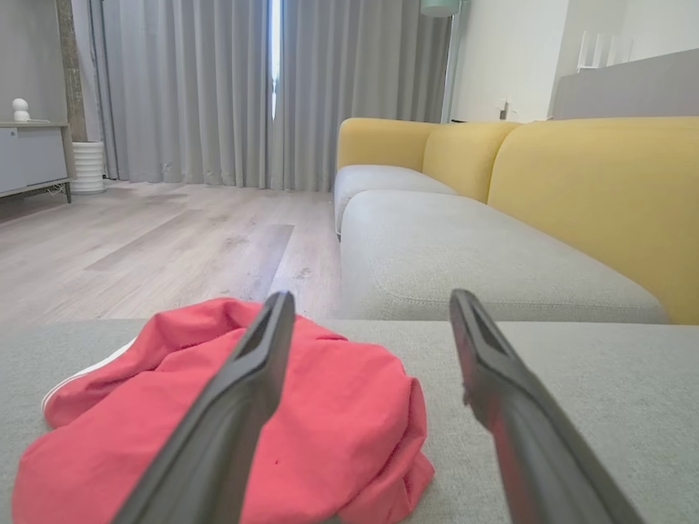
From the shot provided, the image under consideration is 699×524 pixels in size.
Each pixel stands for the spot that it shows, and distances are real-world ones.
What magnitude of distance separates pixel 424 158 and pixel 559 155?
163.4 cm

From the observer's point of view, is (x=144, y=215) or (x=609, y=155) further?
(x=144, y=215)

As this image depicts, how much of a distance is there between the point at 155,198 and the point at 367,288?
8.479 feet

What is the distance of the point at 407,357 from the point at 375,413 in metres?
0.165

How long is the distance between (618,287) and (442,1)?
9.148 ft

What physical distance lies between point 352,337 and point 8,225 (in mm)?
2346

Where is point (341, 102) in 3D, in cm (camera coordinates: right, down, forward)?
(-6.4, -137.0, 346.5)

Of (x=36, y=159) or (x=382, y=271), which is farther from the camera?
(x=36, y=159)

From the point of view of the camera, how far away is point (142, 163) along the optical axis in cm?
351.3

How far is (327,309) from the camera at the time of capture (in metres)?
1.311

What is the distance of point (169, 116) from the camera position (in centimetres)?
343.4

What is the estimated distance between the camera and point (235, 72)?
10.997ft

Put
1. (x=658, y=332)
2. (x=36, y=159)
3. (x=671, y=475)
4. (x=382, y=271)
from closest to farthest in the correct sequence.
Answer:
(x=671, y=475)
(x=658, y=332)
(x=382, y=271)
(x=36, y=159)

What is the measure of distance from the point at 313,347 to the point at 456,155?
1.982m

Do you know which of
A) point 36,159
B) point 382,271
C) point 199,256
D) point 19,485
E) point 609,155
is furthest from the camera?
point 36,159

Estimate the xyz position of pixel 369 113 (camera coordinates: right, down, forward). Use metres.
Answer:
(0.177, -1.295, 3.499)

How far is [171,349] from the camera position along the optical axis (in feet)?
0.977

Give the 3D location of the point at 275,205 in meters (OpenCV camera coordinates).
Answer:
(-0.526, -0.405, 2.909)

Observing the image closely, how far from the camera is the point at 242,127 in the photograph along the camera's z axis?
3486mm

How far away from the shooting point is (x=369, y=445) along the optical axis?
199 millimetres

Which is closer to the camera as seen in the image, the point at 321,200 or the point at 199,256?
the point at 199,256

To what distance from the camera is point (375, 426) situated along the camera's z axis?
204 mm

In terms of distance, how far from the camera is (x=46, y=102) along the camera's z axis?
2.751 m
